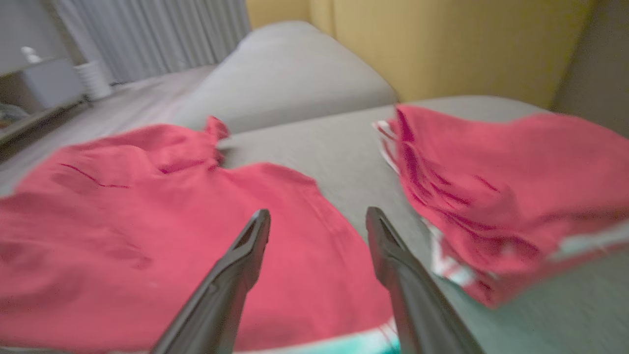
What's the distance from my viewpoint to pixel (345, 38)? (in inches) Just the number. 42.8
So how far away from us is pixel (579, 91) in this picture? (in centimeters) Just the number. 45.6
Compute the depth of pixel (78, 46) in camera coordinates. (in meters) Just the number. 2.326
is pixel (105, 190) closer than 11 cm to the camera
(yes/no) no
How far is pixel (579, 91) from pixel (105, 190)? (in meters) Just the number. 0.783
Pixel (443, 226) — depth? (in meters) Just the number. 0.143
